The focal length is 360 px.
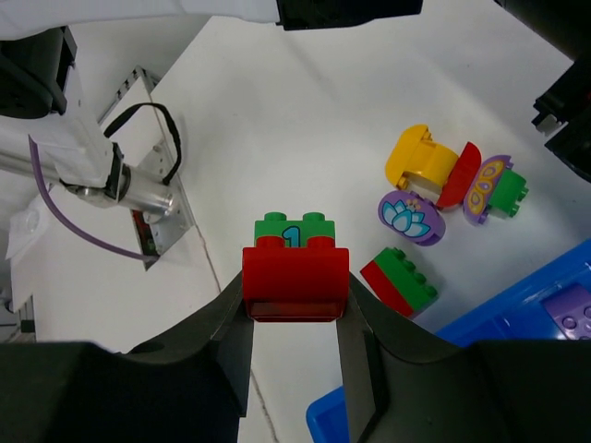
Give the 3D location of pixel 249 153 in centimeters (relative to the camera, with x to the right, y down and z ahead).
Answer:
(-7.7, -10.6, 53.2)

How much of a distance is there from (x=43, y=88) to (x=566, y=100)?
328mm

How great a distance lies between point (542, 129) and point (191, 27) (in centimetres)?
78.1

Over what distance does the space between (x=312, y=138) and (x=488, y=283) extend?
270mm

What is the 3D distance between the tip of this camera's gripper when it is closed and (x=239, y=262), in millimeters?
362

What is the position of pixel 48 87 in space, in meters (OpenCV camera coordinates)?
(-0.188, -0.103, 0.267)

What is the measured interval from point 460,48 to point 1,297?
1.392m

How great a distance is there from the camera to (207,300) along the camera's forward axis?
512 mm

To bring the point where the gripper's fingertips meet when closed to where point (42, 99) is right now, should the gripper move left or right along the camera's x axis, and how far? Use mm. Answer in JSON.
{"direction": "left", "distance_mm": 188}

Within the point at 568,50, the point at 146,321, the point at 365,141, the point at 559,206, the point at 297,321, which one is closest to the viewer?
the point at 297,321

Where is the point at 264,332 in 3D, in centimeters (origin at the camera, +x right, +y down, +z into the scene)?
(-4.7, 13.3, 45.3)

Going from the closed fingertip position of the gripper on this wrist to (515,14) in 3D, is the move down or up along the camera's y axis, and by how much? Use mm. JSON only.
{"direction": "up", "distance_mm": 126}

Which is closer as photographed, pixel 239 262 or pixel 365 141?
pixel 365 141

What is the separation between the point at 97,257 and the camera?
699 mm

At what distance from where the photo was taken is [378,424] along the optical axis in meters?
0.073

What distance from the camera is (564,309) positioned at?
27.5 centimetres

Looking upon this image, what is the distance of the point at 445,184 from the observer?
12.84 inches

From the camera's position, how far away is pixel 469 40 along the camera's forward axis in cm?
38.1

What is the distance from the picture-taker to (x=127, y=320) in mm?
604

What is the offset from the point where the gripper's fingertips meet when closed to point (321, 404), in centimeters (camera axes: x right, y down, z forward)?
(1.9, 12.9, 15.5)

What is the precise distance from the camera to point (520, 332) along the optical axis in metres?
0.302

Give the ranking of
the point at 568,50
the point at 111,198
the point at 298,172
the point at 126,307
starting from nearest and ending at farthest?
the point at 568,50, the point at 298,172, the point at 111,198, the point at 126,307

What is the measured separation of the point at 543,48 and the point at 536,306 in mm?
241

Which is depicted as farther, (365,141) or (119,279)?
(119,279)

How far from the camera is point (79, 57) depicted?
2.362 ft

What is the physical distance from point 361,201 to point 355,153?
2.38 inches

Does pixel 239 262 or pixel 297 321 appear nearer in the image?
pixel 297 321
